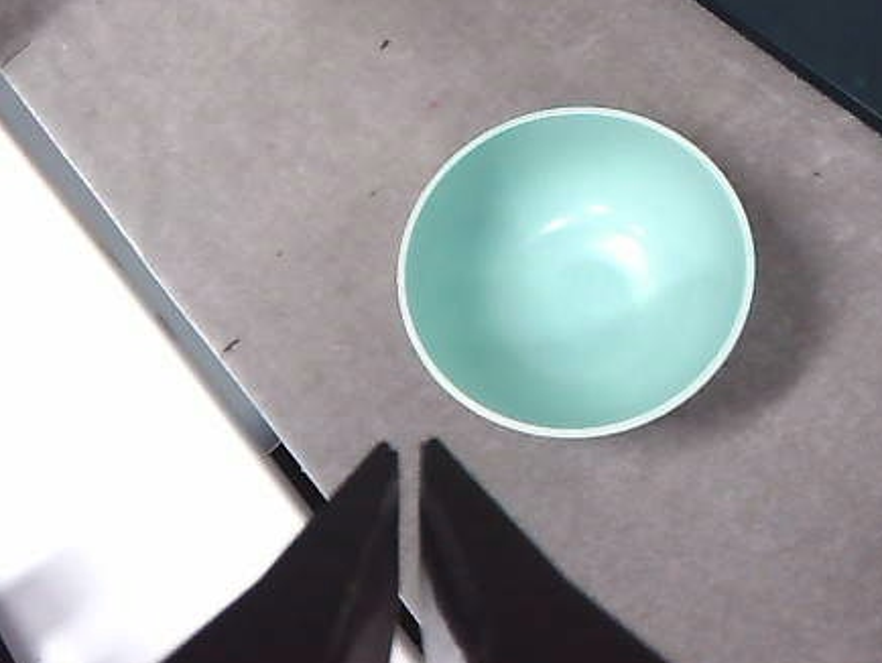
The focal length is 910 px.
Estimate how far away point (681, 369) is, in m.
0.308
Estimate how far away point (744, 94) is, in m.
0.376
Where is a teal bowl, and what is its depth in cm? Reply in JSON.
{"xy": [576, 265], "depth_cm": 36.8}
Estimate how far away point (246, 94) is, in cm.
44.8
